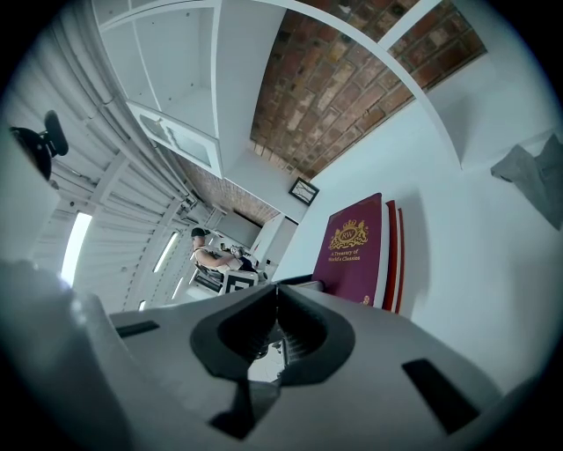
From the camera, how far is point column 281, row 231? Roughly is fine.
about 134 cm

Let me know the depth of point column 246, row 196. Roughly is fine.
about 173 cm

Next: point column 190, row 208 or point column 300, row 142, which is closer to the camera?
point column 300, row 142

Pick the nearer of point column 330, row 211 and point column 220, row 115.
point column 220, row 115

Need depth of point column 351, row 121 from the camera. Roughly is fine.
about 41 cm

